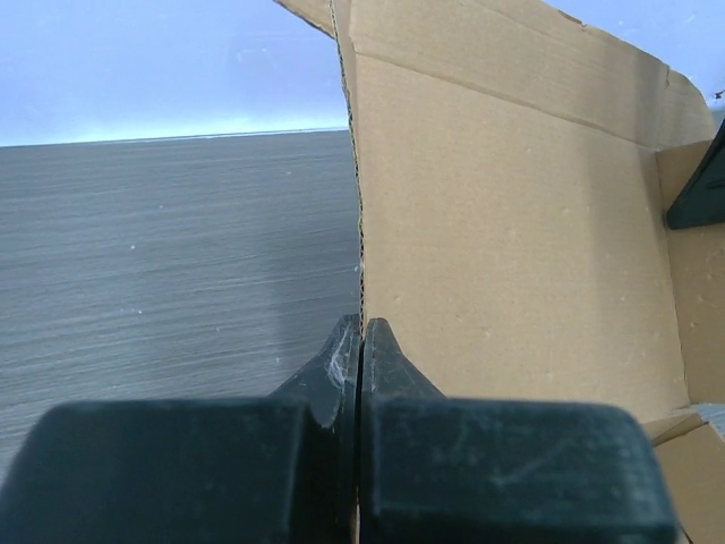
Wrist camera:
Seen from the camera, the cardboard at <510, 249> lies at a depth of 225 millimeters.
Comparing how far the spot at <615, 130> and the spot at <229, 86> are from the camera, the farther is the spot at <229, 86>.
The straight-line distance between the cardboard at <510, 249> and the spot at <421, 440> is 204 millimeters.
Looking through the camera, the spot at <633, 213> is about 280 millimeters away.
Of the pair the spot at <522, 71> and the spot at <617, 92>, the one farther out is the spot at <617, 92>.
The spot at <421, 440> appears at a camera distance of 35 millimeters.
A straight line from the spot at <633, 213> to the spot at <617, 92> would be 77 millimeters long.
